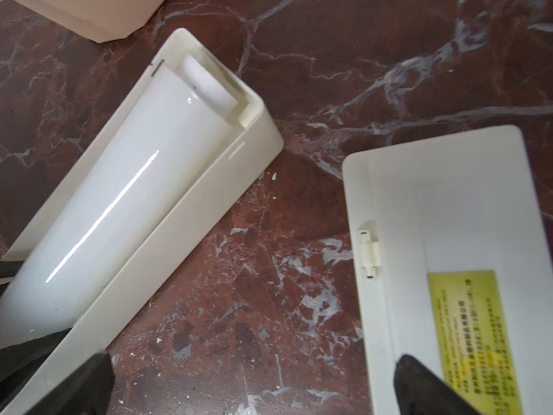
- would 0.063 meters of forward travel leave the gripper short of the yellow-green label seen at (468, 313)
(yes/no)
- No.
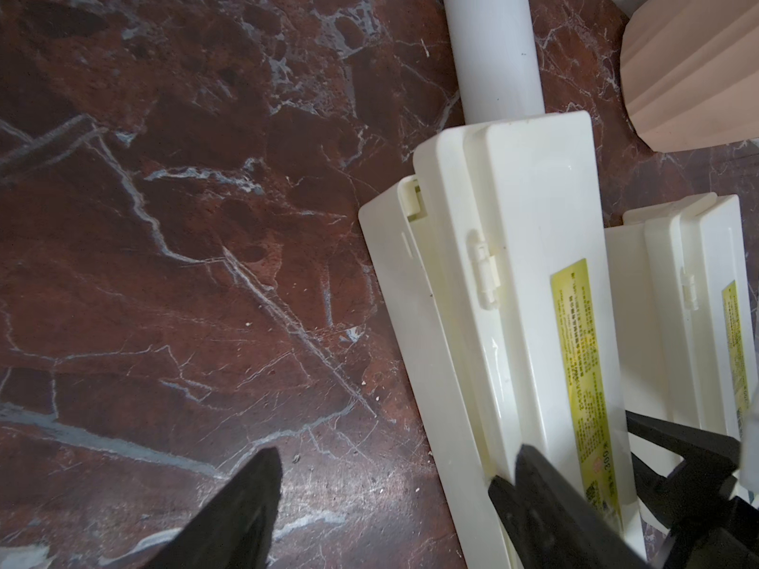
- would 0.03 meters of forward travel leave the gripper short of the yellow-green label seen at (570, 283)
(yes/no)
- Yes.
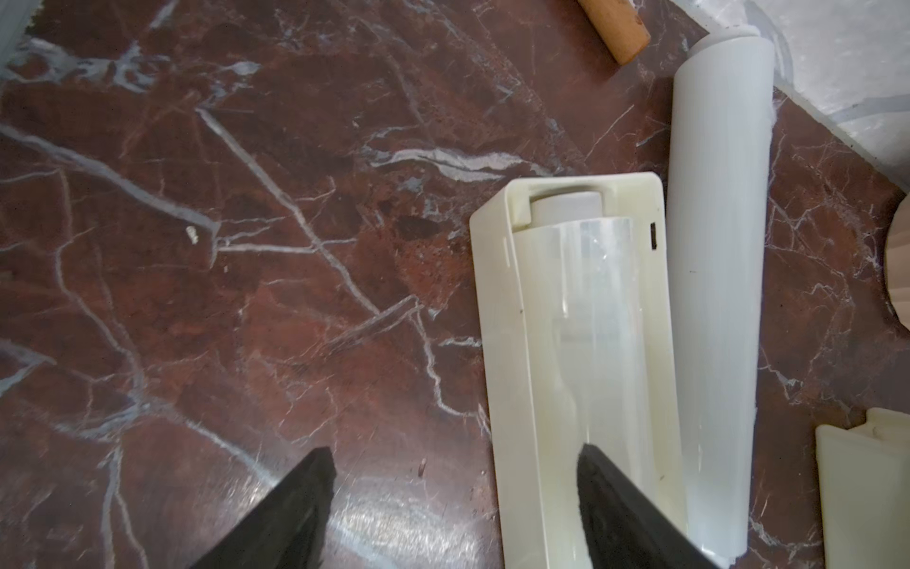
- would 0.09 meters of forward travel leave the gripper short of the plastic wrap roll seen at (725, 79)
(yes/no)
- Yes.
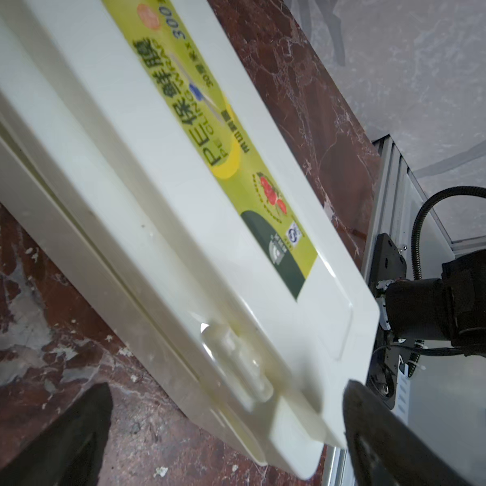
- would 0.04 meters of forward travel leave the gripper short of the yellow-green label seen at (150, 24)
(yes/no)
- Yes.
